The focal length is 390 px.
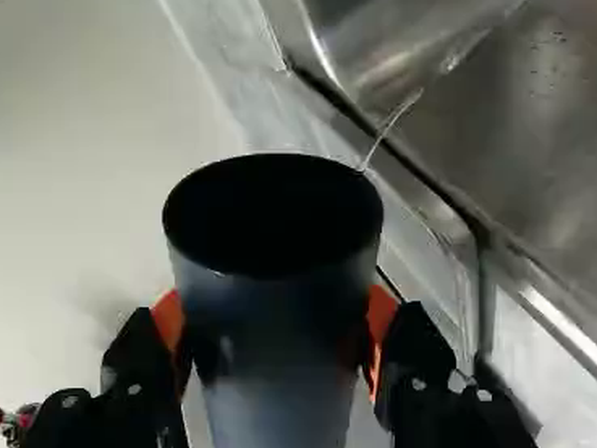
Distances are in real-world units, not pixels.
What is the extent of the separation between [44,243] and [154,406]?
1.662 feet

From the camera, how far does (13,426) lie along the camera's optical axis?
564 millimetres

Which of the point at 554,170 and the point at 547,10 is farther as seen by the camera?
the point at 547,10

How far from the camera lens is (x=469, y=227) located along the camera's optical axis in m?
0.253

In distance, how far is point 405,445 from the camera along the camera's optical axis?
108 mm

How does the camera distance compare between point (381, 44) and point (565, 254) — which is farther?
point (381, 44)

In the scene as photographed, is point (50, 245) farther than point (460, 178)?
Yes

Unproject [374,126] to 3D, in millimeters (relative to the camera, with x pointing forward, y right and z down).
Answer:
(318, 61, -79)

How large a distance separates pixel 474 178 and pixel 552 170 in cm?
4.1

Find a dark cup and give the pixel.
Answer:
(279, 385)

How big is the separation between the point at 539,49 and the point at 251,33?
0.283 metres

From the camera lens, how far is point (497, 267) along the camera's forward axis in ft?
0.816

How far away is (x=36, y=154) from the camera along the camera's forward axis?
44.4cm

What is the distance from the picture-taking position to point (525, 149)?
0.814ft

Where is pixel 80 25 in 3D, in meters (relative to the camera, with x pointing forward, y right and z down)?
(0.385, -0.228, -0.207)

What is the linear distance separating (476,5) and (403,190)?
0.184 m

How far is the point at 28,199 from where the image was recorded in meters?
0.472

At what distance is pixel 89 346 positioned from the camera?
0.678 m
